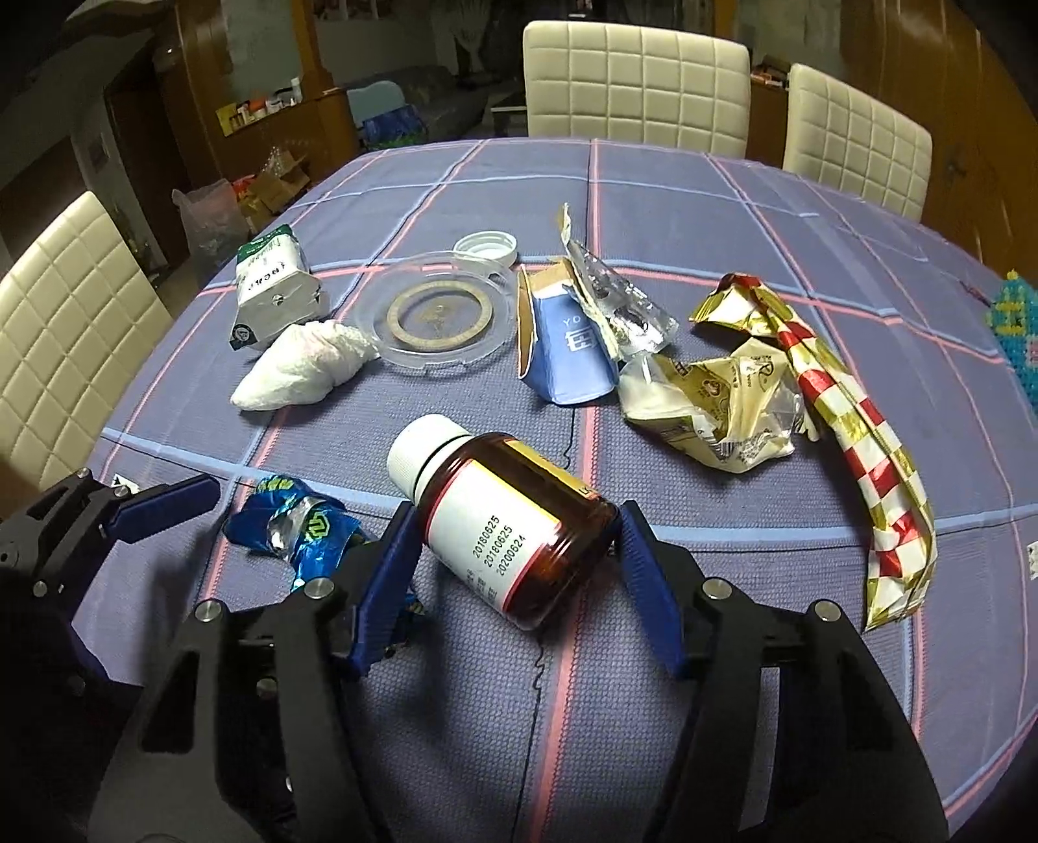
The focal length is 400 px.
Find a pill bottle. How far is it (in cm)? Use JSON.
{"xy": [500, 513], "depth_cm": 9.7}
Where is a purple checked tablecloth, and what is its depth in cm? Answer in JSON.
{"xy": [682, 214], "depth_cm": 28.4}
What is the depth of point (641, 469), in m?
0.150
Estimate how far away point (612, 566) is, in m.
0.127
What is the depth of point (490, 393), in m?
0.178
